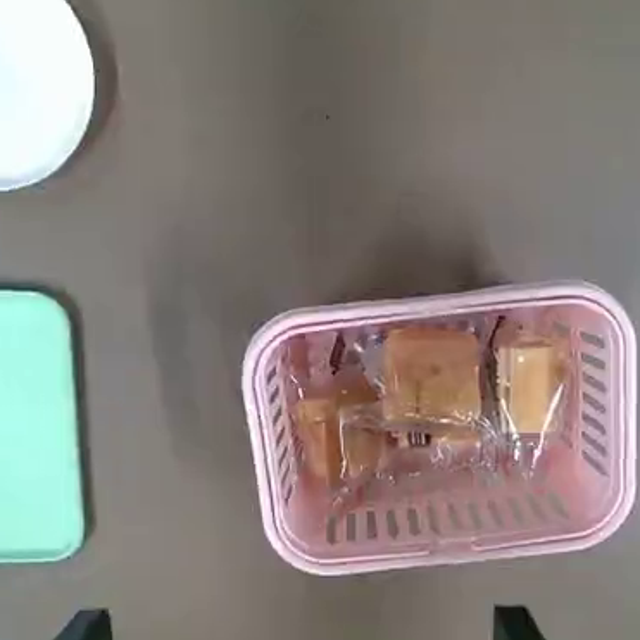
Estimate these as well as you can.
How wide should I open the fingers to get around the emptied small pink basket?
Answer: 27.3 cm.
